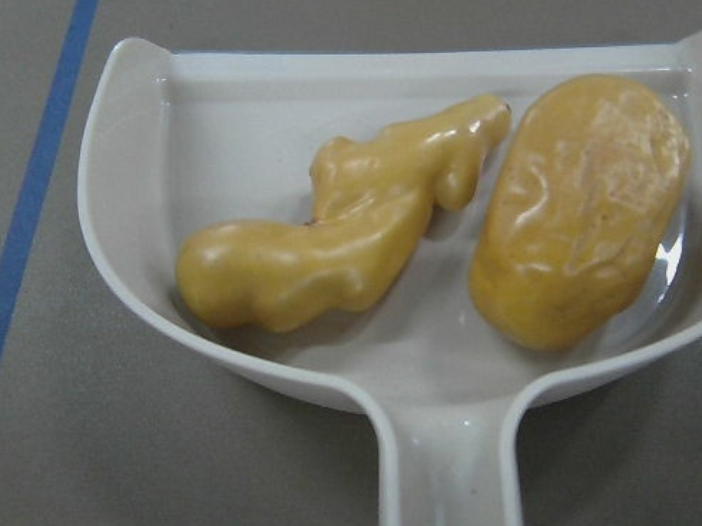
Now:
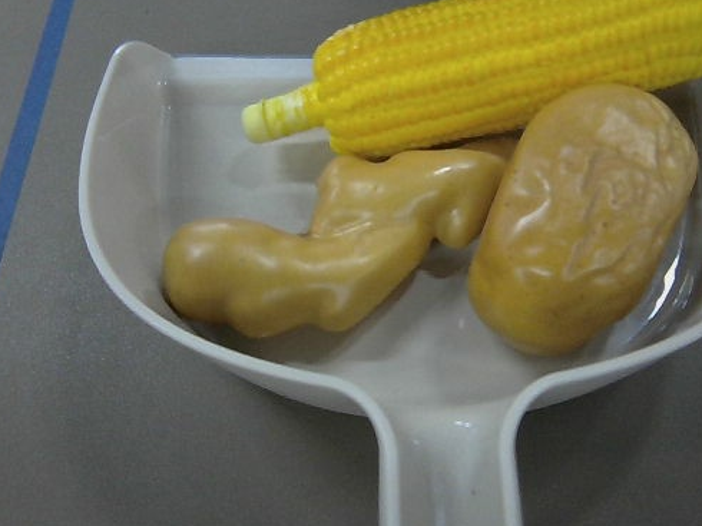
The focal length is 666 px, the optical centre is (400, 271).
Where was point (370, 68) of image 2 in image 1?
moved
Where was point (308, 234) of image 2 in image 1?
moved
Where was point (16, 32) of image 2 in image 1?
[37, 41]
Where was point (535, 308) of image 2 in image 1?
moved
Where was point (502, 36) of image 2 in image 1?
moved
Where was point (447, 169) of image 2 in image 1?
moved
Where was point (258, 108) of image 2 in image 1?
moved
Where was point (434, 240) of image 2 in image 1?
moved
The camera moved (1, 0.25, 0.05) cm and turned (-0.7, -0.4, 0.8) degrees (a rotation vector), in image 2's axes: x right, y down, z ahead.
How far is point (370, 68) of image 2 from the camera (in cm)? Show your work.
In image 1: it moved, so can't triangulate
Estimated depth ≈ 22.1 cm
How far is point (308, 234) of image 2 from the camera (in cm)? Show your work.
In image 1: it moved, so can't triangulate
Estimated depth ≈ 21.9 cm
